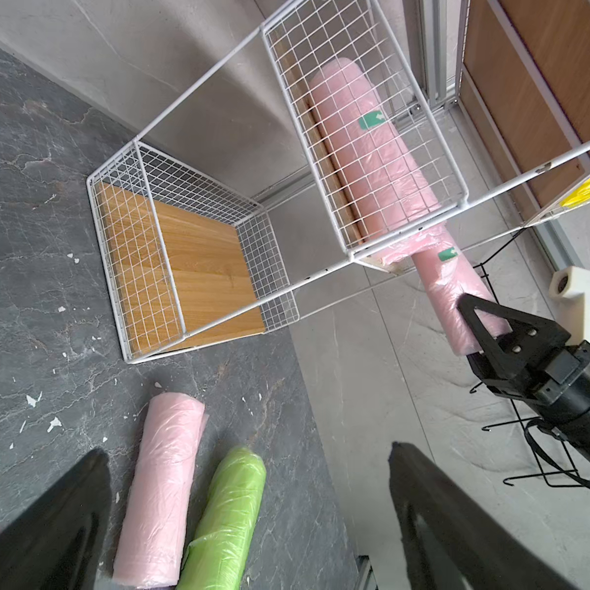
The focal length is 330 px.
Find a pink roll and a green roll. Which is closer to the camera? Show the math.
Pink roll: pixel (156, 511), depth ≈ 26.2 cm
Green roll: pixel (215, 562), depth ≈ 29.0 cm
Depths: 26.2 < 29.0
Answer: pink roll
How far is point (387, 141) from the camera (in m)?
0.235
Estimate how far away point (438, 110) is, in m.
0.645
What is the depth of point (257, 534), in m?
0.404
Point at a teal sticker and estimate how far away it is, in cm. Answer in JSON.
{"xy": [369, 119], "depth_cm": 24.0}
